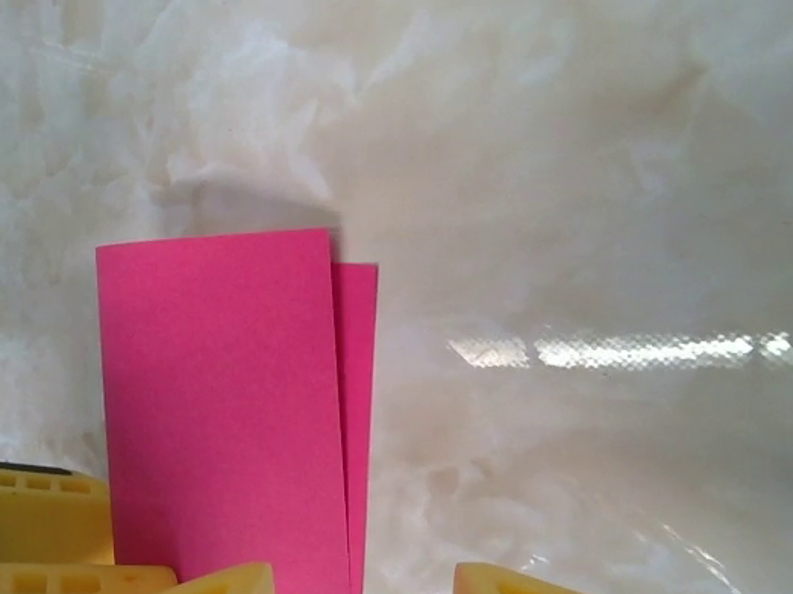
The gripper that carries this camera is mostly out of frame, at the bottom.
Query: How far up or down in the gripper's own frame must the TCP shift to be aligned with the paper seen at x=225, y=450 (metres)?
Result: Down by 0.02 metres.
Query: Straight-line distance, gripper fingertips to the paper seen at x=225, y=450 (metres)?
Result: Roughly 0.09 metres.
